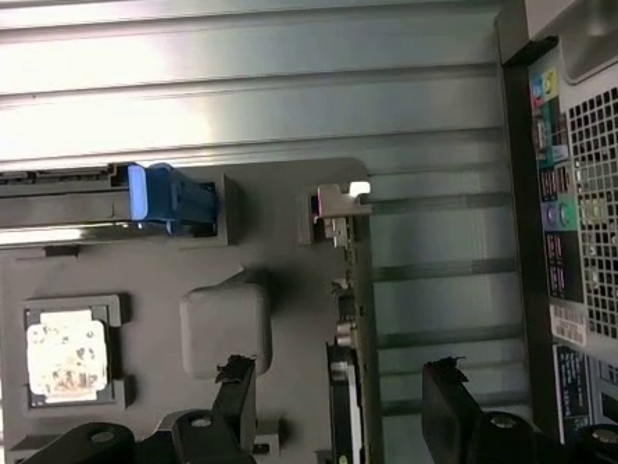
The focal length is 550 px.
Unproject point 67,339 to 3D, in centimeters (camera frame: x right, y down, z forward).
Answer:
(-13.4, 6.0, 30.5)

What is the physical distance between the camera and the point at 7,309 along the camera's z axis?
0.32 meters

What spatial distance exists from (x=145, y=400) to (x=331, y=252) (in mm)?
138

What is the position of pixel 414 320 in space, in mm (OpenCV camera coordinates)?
(62, 52, 325)

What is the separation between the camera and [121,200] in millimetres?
171

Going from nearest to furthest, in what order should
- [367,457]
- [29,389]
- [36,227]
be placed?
[36,227], [367,457], [29,389]

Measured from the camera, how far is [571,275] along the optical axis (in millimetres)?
283

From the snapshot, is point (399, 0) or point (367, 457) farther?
point (399, 0)

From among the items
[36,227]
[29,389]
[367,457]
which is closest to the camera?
[36,227]

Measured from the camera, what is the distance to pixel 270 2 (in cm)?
32.4

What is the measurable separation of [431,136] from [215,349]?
0.20 metres

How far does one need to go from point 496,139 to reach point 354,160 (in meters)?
0.09

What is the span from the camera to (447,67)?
0.32 meters

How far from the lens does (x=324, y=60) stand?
0.32m

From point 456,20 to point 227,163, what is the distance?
0.533ft

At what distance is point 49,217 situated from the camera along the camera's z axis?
0.17 meters

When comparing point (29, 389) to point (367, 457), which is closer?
point (367, 457)

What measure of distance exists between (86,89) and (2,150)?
2.46 inches

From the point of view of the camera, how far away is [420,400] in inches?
12.77

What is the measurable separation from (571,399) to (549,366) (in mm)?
22

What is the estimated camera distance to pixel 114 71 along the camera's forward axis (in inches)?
12.79

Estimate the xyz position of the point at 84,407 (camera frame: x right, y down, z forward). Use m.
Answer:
(-0.126, 0.098, 0.308)
